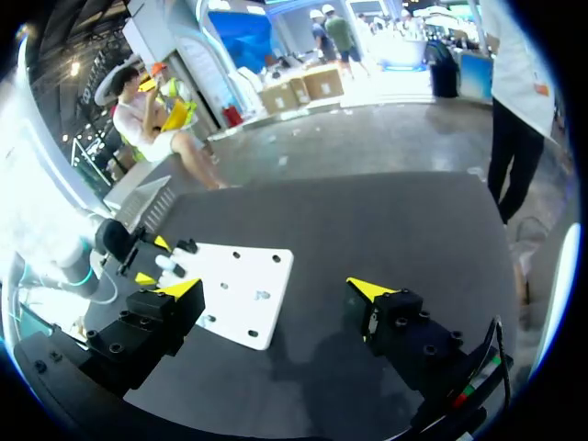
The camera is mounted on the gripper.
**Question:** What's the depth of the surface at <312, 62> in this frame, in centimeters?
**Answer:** 286.7 centimeters

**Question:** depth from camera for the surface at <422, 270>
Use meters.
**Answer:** 0.199 meters

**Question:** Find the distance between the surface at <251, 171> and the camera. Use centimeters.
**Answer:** 201.7 centimeters

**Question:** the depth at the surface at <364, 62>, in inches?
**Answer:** 92.8 inches

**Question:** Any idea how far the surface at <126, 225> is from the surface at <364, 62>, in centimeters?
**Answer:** 377.6 centimeters

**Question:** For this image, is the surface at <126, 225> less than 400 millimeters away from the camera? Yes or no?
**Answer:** no

